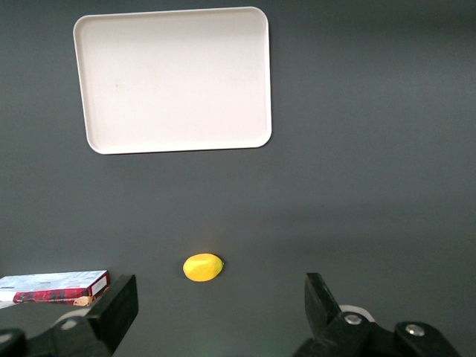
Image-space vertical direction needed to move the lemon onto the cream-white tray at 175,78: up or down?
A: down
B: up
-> B
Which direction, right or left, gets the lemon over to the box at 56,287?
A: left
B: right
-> A
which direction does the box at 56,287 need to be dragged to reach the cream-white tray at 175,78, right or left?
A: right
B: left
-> A
